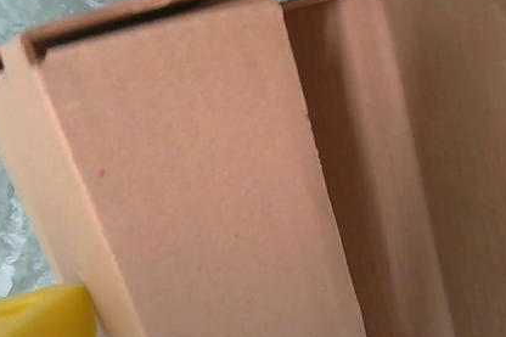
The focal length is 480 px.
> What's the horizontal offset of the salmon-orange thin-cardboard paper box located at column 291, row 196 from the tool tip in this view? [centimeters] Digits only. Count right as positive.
-0.6
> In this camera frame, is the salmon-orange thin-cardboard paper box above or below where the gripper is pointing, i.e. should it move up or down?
up
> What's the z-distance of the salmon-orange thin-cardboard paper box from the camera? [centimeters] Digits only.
8.5
